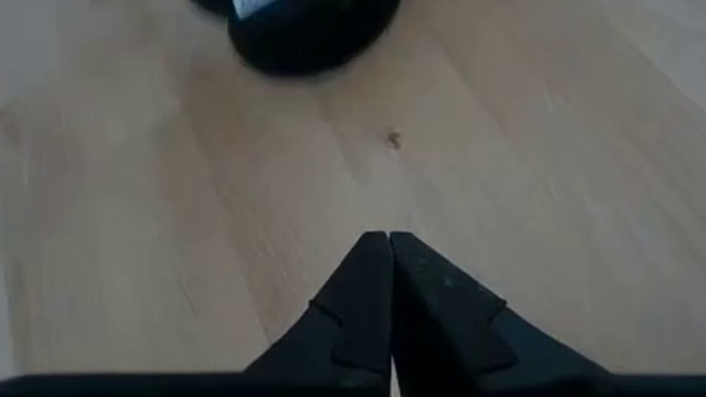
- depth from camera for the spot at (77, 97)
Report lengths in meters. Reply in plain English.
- The spot at (77, 97) lies at roughly 0.227 meters from the camera.
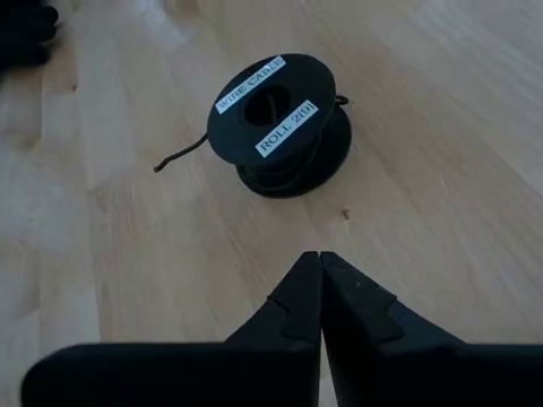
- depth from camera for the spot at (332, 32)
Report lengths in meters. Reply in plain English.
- The spot at (332, 32) lies at roughly 0.238 meters from the camera.
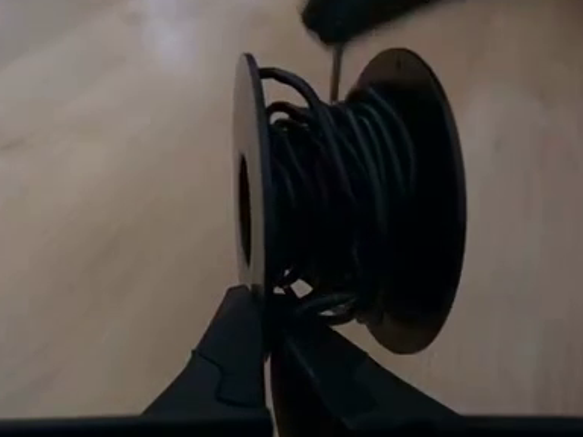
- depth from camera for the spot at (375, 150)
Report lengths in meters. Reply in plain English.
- The spot at (375, 150) lies at roughly 0.110 meters from the camera.
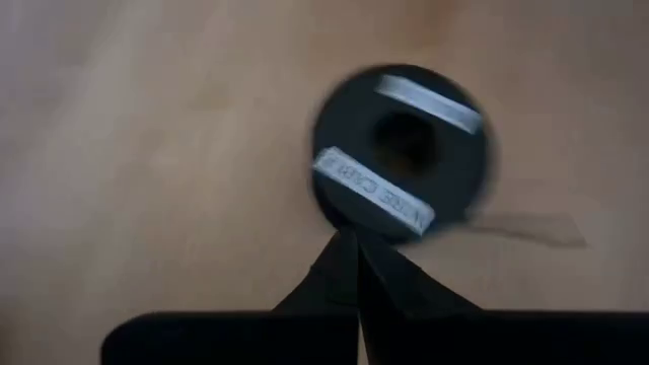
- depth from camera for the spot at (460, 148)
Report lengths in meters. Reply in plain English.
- The spot at (460, 148) lies at roughly 0.120 meters from the camera.
